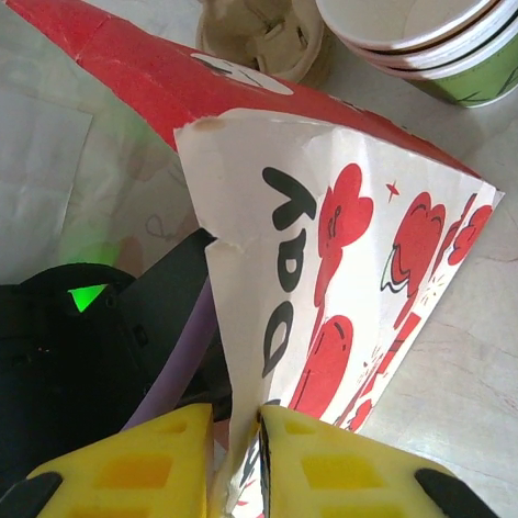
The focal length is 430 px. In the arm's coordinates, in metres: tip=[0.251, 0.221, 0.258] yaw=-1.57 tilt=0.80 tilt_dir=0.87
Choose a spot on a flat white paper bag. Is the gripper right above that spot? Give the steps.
Flat white paper bag: at (14, 143)
Going straight down, the gripper lands at: (238, 426)
Error right in the picture ~ -0.109 m
Error up in the picture ~ 0.085 m
Picture right, in the arm's axes = (cos(yaw), sin(yaw)) = (cos(-1.57), sin(-1.57)) = (0.001, -1.000)
Picture up, in the arm's axes = (-sin(yaw), cos(yaw)) = (1.000, 0.001)
Move = error right * picture right + error up * picture up = -0.109 * (0.001, -1.000) + 0.085 * (1.000, 0.001) = (0.085, 0.109) m
Goal = tip + move = (0.251, 0.221) + (0.085, 0.109) = (0.336, 0.330) m
Distance to move = sqrt(0.085**2 + 0.109**2) = 0.138 m
Lined up (within 0.02 m)? 0.138 >= 0.02, so no
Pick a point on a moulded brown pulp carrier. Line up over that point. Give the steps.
Moulded brown pulp carrier: at (261, 38)
Going straight down, the gripper lands at: (238, 426)
Error right in the picture ~ -0.142 m (measured in the arm's xy plane; from this camera angle, the point appears right of the landing spot)
Error up in the picture ~ 0.230 m
Picture right, in the arm's axes = (cos(yaw), sin(yaw)) = (cos(-1.57), sin(-1.57)) = (0.001, -1.000)
Picture up, in the arm's axes = (-sin(yaw), cos(yaw)) = (1.000, 0.001)
Move = error right * picture right + error up * picture up = -0.142 * (0.001, -1.000) + 0.230 * (1.000, 0.001) = (0.230, 0.142) m
Goal = tip + move = (0.251, 0.221) + (0.230, 0.142) = (0.481, 0.363) m
Distance to move = sqrt(0.230**2 + 0.142**2) = 0.270 m
Lined up to begin with (within 0.02 m)? 0.270 >= 0.02, so no
